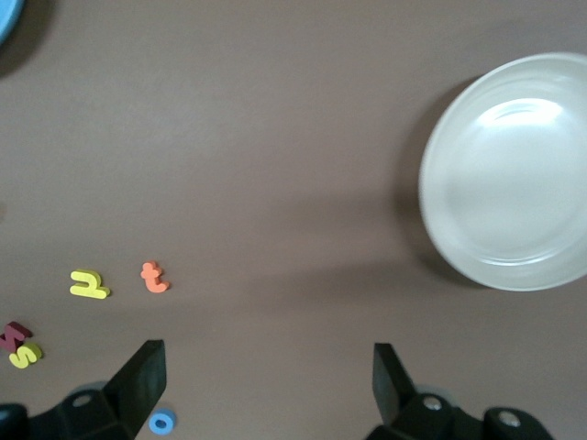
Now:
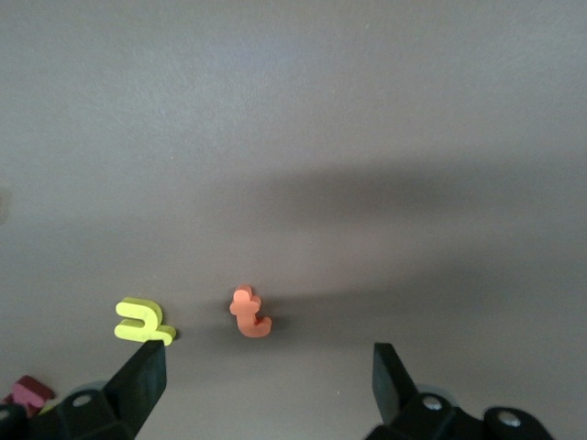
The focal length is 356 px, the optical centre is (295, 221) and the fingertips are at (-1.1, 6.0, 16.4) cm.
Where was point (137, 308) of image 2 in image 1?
[84, 275]
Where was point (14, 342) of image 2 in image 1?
[5, 299]
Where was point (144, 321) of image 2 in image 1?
[88, 283]
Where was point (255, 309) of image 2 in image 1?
[156, 275]
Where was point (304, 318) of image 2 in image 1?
[189, 280]
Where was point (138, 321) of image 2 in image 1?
[85, 283]
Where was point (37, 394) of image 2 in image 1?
[20, 332]
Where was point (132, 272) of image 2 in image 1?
[81, 253]
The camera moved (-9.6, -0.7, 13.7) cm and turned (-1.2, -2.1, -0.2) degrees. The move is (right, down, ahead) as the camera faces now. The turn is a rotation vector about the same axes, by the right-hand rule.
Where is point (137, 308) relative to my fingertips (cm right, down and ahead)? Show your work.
In image 1: (84, 275)
Lens distortion: small
Without the rotation = (84, 275) rotated by (1.2, 2.1, 0.2) degrees = (102, 266)
Parallax in y = 266 - 308 = -42 px
Pixels from centre = 266 - 221 = 45 px
Depth = (focal length * move down - pixels from centre * move ahead) / parallax = (356 * (-0.7) - 45 * 13.7) / (-42) = (-249.2 - 616.5) / (-42) = -865.7 / (-42) = 20.6 cm
Right of the camera ~ -9.3 cm
Down from the camera ~ 5.1 cm
From the fingertips = (right, down, depth) - fingertips = (-9.3, 5.1, 20.6) - (-1.1, 6.0, 16.4) = (-8.2, -0.9, 4.2) cm
Between the fingers? no
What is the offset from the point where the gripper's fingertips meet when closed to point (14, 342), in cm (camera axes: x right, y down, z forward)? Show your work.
In image 1: (5, 299)
Lens distortion: small
Without the rotation = (5, 299) rotated by (1.2, 2.1, 0.2) degrees = (27, 288)
Parallax in y = 288 - 342 = -54 px
Pixels from centre = 288 - 221 = 67 px
Depth = (focal length * move down - pixels from centre * move ahead) / parallax = (356 * (-0.7) - 67 * 13.7) / (-54) = (-249.2 - 917.9) / (-54) = -1167.1 / (-54) = 21.6 cm
Right of the camera ~ -17.3 cm
Down from the camera ~ 7.5 cm
From the fingertips = (right, down, depth) - fingertips = (-17.3, 7.5, 21.6) - (-1.1, 6.0, 16.4) = (-16.2, 1.5, 5.2) cm
Between the fingers? no
